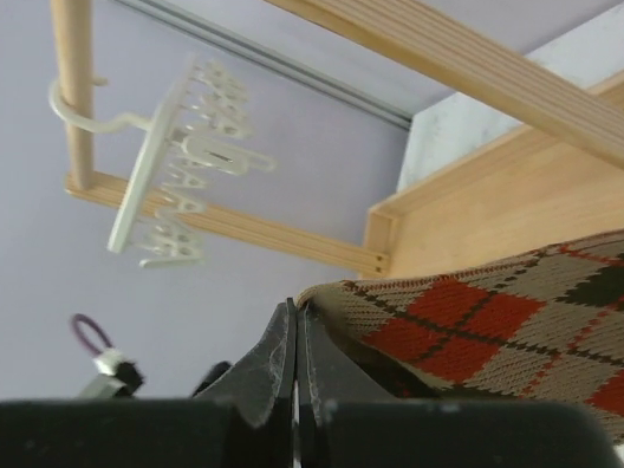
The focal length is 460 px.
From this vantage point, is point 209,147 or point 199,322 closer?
point 209,147

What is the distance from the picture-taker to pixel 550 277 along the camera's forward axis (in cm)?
15.1

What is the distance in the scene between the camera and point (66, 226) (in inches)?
31.17

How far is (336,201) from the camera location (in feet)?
3.22

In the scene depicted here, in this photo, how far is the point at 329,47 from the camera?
0.86 meters

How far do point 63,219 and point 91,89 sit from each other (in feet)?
1.35

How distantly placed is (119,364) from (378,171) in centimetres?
80.1

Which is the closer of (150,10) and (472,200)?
(472,200)

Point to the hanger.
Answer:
(182,164)

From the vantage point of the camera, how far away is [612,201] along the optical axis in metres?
0.51

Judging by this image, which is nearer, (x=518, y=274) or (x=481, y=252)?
(x=518, y=274)

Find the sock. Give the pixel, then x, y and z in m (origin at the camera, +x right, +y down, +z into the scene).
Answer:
[519, 318], at (0.068, 0.028, 0.152)

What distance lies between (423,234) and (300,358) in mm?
747

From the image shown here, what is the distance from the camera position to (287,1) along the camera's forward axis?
29.0 centimetres

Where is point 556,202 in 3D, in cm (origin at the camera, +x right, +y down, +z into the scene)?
(30.3, -3.9, 57.7)

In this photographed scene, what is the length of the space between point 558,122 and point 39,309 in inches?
31.37

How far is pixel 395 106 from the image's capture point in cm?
100.5

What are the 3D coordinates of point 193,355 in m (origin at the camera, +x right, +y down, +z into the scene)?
(-0.222, 0.226, 0.851)

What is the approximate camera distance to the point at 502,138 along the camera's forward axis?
63.6cm
